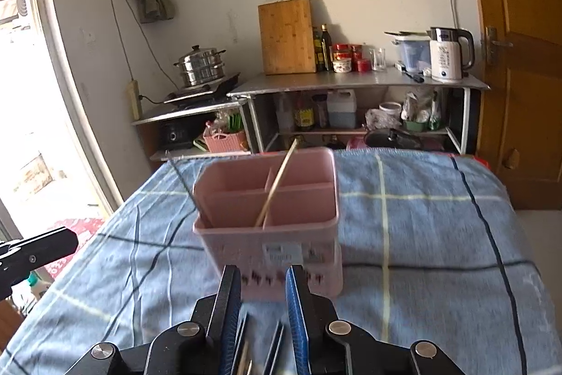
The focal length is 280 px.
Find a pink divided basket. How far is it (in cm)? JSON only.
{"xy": [297, 231], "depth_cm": 25.8}
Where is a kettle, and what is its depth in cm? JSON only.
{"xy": [448, 65], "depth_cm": 86.9}
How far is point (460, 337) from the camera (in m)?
0.211
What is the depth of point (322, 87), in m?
1.120
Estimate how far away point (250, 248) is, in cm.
28.3
